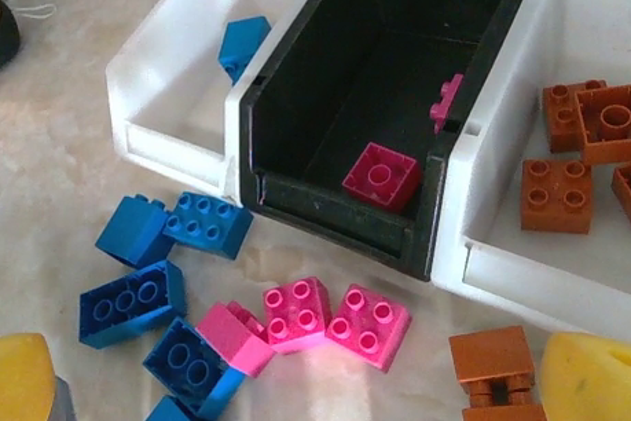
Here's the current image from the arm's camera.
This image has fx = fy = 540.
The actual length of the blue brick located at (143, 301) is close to 6.7cm.
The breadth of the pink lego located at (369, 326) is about 3.5cm.
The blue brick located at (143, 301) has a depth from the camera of 32.1cm.
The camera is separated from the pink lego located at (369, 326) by 26.7cm.
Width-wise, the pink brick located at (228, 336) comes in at 1.8cm.
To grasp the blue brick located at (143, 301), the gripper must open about 3.7cm.
